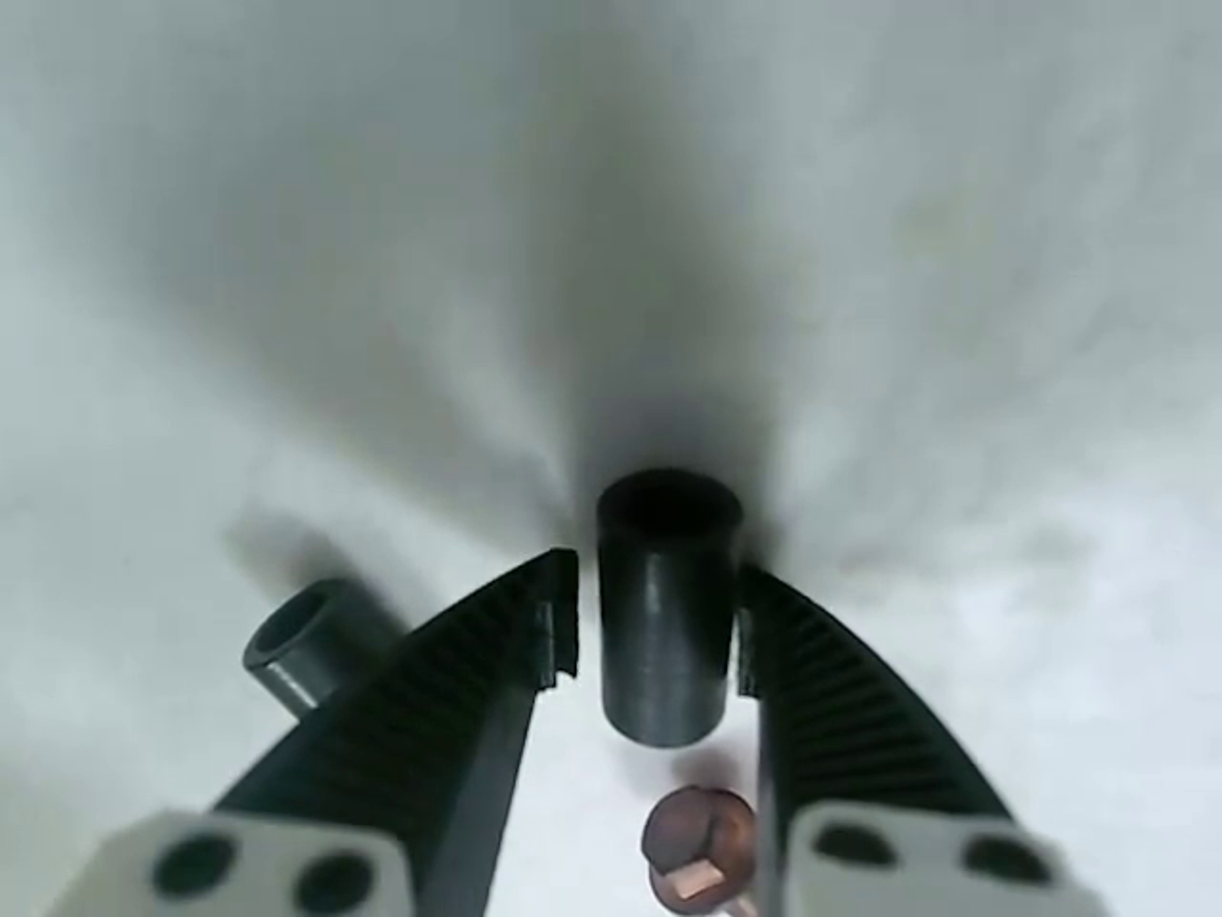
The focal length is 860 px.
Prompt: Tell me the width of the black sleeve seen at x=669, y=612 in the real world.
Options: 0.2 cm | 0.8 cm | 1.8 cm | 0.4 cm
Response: 1.8 cm

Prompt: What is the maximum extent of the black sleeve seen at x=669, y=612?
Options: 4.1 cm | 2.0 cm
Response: 4.1 cm

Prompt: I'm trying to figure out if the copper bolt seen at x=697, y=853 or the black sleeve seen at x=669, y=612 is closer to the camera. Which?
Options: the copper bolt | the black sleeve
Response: the black sleeve

